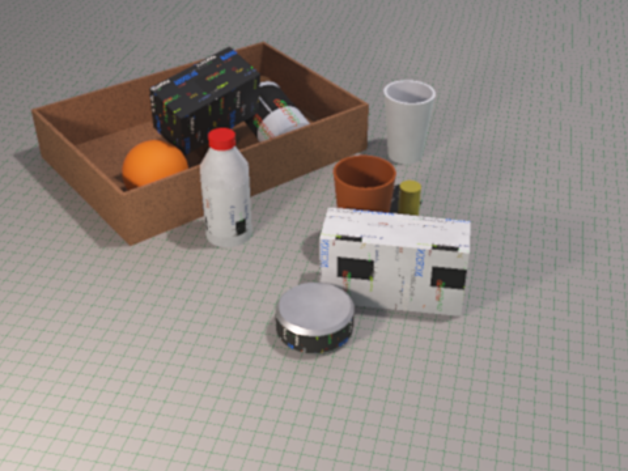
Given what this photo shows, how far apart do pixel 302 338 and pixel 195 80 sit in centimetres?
39.8

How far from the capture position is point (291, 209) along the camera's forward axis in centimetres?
112.7

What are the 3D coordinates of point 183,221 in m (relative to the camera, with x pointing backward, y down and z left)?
(-1.100, -0.018, 0.164)

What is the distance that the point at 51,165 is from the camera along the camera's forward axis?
3.959ft

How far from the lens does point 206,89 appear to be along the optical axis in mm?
1102

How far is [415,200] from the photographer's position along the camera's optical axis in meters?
1.039

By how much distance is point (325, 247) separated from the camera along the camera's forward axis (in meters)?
0.933

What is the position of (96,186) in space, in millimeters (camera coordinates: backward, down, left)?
(-1085, -61, 270)

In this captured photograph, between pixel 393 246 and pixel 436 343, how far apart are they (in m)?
0.117

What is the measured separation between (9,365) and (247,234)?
1.025ft

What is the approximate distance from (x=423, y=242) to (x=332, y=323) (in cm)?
13.1

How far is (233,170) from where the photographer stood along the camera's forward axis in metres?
1.005

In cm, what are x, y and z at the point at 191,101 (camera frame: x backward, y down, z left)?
(-108.9, -16.9, 15.3)

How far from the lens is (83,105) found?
122.5 centimetres

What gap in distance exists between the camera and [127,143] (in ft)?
4.119

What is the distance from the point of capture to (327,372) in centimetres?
89.4
